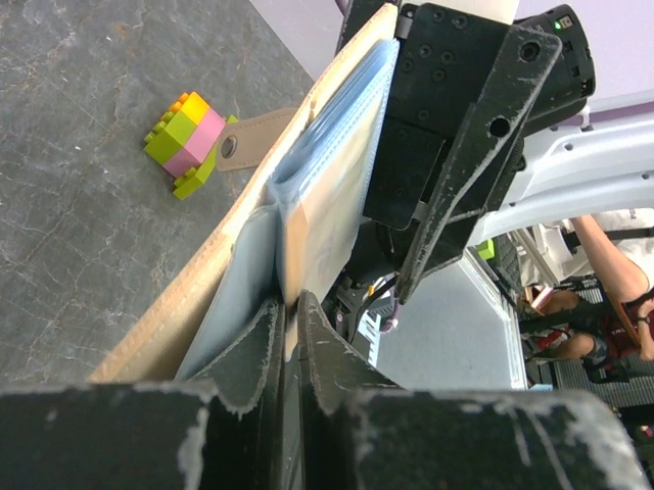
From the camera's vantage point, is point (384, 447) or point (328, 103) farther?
point (328, 103)

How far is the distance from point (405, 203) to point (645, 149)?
0.238 metres

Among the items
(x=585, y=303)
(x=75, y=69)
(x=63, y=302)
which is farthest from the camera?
(x=585, y=303)

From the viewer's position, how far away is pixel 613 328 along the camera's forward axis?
10.591 ft

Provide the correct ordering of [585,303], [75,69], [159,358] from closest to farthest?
[159,358] → [75,69] → [585,303]

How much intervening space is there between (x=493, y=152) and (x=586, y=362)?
4.063 m

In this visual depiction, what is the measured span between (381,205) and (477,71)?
74mm

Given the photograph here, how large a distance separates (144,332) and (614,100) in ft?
1.261

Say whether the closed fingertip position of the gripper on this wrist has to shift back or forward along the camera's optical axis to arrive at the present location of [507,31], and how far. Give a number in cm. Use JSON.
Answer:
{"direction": "forward", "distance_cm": 3.7}

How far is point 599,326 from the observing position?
10.723 feet

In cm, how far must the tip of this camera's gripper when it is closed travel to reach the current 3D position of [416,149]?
10.7

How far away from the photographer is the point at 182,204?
35.4 centimetres

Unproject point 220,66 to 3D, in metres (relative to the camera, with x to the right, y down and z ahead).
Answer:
(-0.116, -0.193, 0.470)

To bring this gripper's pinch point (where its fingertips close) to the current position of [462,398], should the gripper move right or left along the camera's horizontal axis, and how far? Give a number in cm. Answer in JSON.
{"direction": "right", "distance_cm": 2.2}

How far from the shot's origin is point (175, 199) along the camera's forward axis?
351 mm

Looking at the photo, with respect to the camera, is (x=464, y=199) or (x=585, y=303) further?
(x=585, y=303)

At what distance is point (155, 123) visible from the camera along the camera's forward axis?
365 mm

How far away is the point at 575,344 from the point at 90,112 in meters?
3.689

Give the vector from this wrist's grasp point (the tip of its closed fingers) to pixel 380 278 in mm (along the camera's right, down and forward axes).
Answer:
(69, 17, 338)

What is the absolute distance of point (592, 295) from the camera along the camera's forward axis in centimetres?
336.3

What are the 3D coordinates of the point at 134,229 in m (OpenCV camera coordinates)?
(-0.139, -0.011, 0.310)

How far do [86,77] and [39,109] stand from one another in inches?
2.23

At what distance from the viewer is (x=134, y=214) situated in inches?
12.38

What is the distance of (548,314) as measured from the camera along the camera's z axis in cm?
340.5

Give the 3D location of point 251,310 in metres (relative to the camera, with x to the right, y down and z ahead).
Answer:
(-0.021, 0.018, 0.121)

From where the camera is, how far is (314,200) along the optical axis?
12.4 cm

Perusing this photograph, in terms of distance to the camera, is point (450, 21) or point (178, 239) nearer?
point (450, 21)
